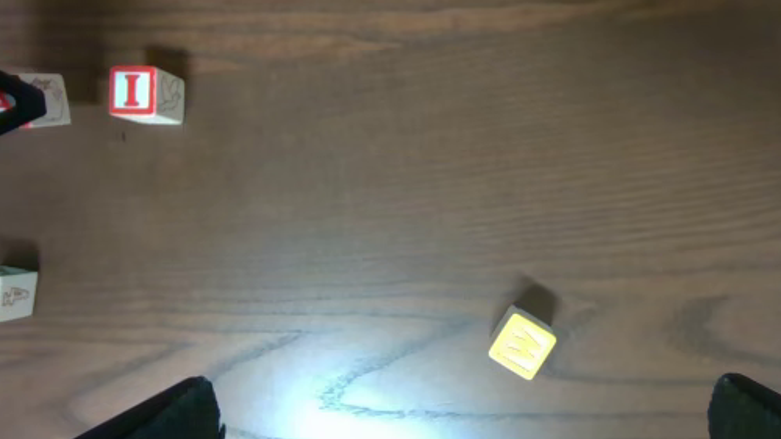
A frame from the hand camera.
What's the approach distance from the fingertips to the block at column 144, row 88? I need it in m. 0.241
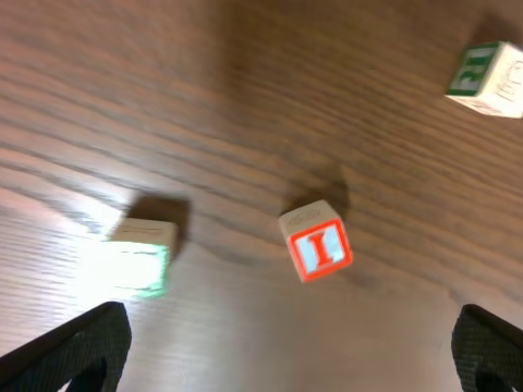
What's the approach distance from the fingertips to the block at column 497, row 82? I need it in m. 0.118
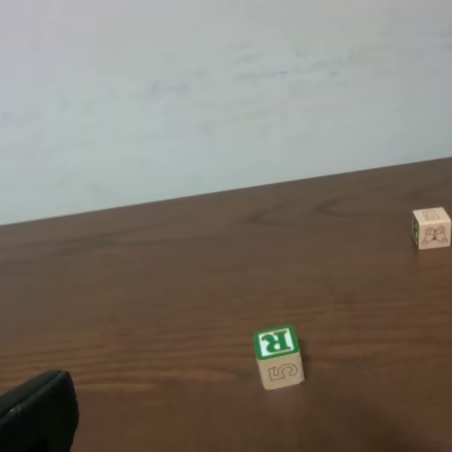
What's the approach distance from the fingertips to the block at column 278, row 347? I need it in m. 0.167
